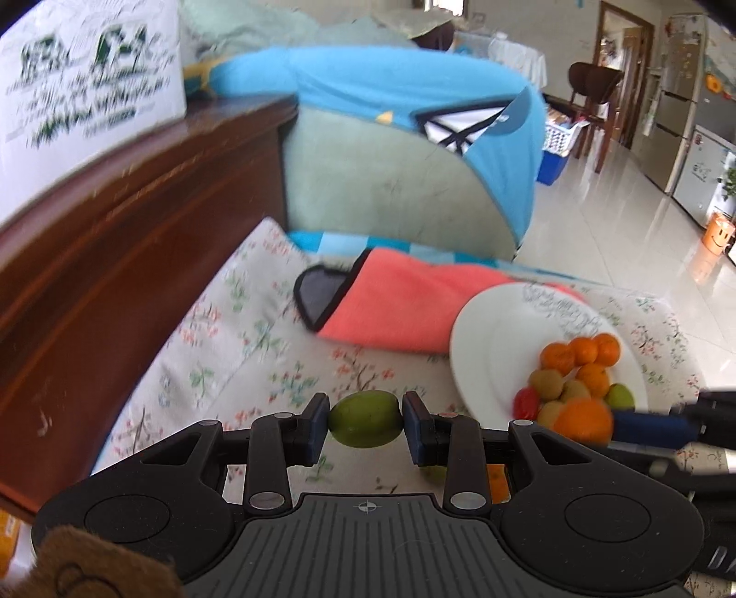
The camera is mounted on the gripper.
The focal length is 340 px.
the green fruit at [366, 424] distance from the folded pink towel at [404, 308] ... 6.8 in
the dark wooden board at [115, 239] distance to camera ... 7.0 in
depth of the blue garment at [368, 83] ... 12.4 in
depth to the green fruit at [366, 424] ... 5.3 in
spatial distance the blue garment at [368, 83] to the floral cloth at [258, 341] ... 11.7 in
the plate at [487, 341] depth from viewpoint ... 11.3 in
farther from camera (pixel [490, 44] vs the floral cloth at [258, 341]) ... pixel [490, 44]
more distant: the folded pink towel at [404, 308] or pixel [451, 30] ... pixel [451, 30]
